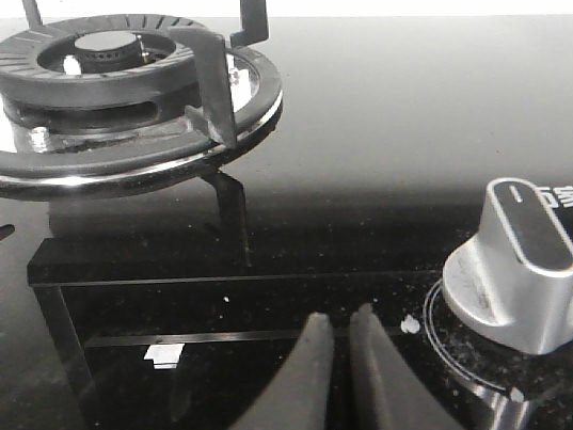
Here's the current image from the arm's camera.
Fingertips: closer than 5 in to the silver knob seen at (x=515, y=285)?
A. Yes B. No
A
